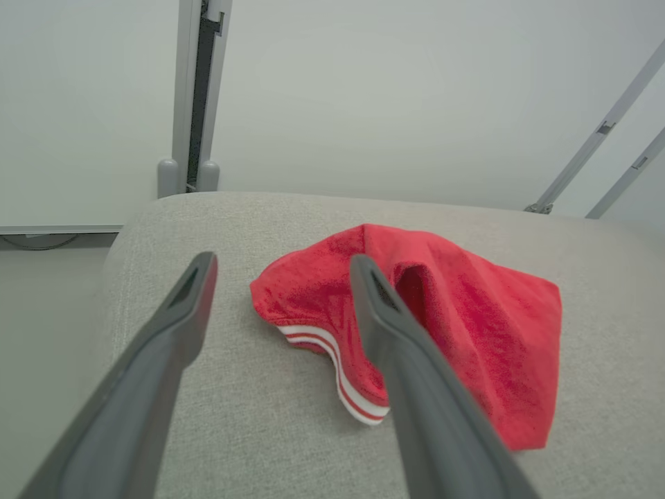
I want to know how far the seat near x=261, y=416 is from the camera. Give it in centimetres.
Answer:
20.6
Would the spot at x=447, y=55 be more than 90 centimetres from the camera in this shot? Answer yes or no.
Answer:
No
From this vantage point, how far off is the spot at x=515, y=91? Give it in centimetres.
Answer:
82.8
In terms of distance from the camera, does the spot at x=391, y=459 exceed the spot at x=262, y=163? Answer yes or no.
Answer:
No
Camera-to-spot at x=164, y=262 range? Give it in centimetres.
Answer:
28.8
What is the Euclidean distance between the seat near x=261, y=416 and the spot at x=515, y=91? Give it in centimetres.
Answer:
90.9
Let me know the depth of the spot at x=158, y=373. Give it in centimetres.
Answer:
6.5
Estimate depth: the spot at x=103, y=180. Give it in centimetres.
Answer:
58.9
